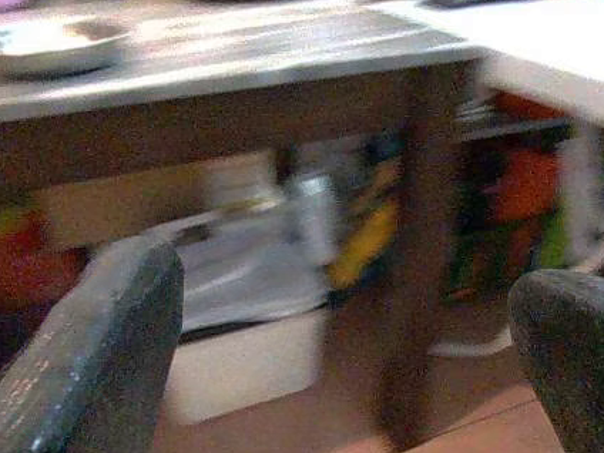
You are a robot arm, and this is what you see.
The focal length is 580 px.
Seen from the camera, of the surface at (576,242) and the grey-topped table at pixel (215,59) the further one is the surface at (576,242).
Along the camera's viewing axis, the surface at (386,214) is 106.5 centimetres out.
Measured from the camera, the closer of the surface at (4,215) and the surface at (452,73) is the surface at (452,73).
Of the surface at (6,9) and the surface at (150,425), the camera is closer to the surface at (150,425).
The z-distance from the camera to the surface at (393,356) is 90.1 centimetres.
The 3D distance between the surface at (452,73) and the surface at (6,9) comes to 68.1 centimetres.
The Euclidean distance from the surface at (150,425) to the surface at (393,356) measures 85.1 centimetres.
